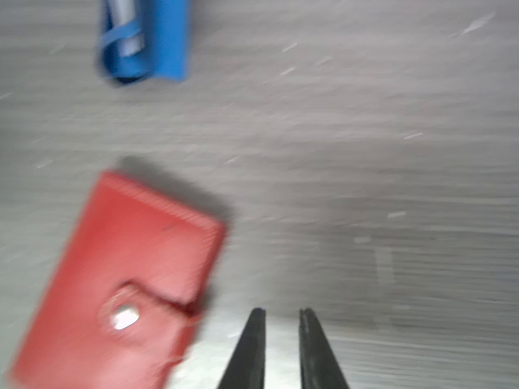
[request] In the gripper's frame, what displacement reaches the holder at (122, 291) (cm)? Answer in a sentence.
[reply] Shift 8.0 cm to the left, 2.7 cm down and 3.4 cm forward.
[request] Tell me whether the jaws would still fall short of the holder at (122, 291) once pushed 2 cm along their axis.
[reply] Yep
